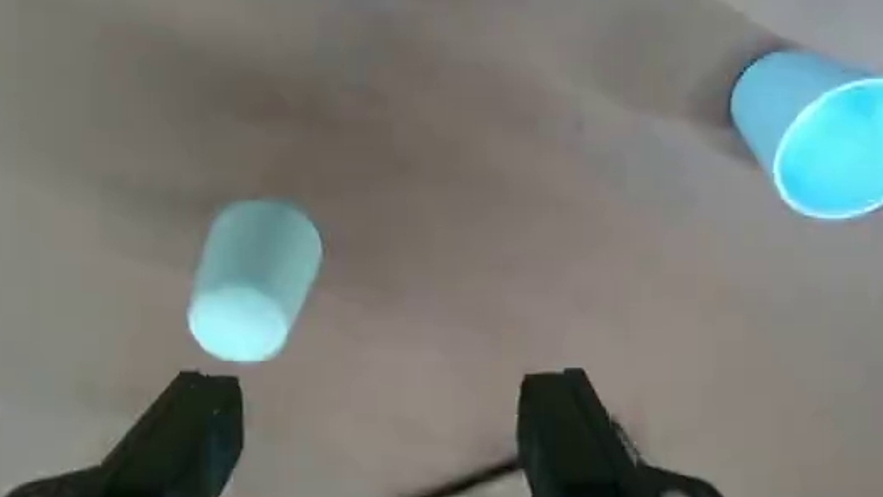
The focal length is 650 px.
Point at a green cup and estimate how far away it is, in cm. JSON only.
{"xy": [254, 281], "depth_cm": 36.7}
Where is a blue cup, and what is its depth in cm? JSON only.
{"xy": [833, 131], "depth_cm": 37.9}
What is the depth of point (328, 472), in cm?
54.3
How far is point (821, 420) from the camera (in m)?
0.524
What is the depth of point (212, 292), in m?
0.359
